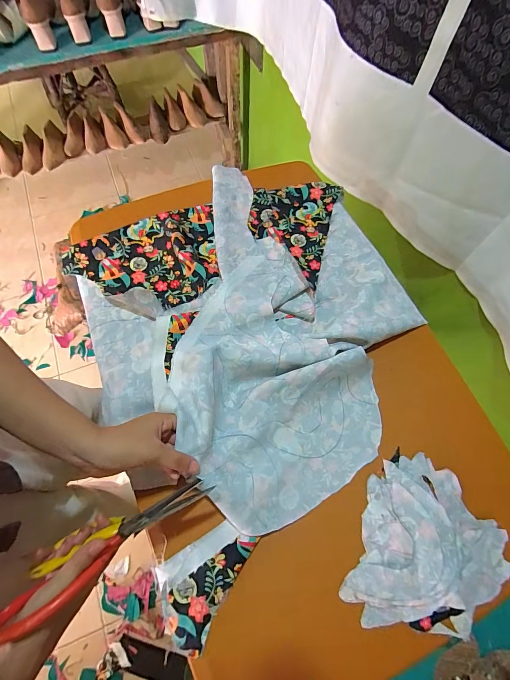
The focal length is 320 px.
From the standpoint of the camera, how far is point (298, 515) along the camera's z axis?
15.77 inches

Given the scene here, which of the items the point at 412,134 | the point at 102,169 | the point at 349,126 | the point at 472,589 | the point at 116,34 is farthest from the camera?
the point at 102,169

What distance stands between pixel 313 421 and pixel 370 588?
0.20m

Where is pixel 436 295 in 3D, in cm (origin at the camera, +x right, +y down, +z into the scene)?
(40.9, -9.9, 72.2)

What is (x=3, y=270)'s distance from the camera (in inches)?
52.02

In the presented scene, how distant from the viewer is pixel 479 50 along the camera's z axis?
419 millimetres

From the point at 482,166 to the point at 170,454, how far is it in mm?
605

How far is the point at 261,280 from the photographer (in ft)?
1.66

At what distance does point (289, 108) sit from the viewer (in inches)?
44.57

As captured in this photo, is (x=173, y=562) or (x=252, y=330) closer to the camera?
(x=173, y=562)

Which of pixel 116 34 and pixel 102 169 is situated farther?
pixel 102 169

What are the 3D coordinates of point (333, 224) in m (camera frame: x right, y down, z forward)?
(0.140, -0.206, 0.574)

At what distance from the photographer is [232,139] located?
53.05 inches

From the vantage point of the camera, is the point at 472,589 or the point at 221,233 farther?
the point at 221,233

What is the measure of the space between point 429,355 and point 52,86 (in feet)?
6.41

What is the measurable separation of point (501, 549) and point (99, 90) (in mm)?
2152

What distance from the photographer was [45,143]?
4.072ft

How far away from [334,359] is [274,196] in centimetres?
33.1

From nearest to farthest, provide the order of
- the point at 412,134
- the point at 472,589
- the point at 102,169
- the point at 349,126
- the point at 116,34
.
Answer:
the point at 472,589
the point at 412,134
the point at 349,126
the point at 116,34
the point at 102,169

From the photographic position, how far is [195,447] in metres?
0.36

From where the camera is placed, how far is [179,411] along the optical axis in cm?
36.7

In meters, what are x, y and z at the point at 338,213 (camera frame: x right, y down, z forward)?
(0.150, -0.229, 0.580)

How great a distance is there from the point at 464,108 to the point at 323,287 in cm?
31.9
